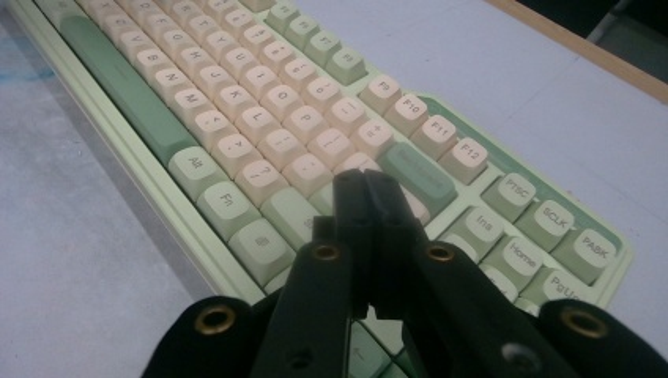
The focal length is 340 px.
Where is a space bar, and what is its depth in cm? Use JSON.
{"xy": [161, 129], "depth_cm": 15.3}
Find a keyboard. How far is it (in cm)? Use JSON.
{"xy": [237, 106], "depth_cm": 16.7}
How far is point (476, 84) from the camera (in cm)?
26.8
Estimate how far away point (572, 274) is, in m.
0.144
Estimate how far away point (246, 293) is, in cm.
12.5
